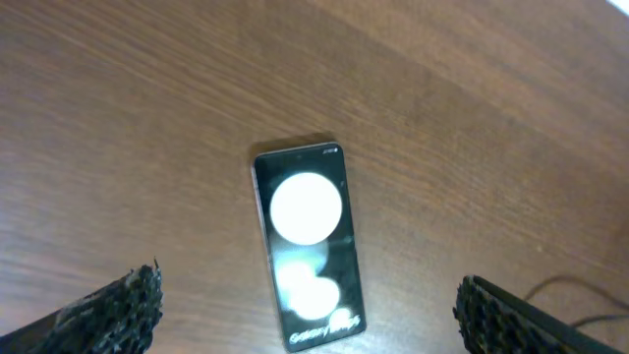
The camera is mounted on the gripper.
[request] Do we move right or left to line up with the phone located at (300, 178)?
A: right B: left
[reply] B
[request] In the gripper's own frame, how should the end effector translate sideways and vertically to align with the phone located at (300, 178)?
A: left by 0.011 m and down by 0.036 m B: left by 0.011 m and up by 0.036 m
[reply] A
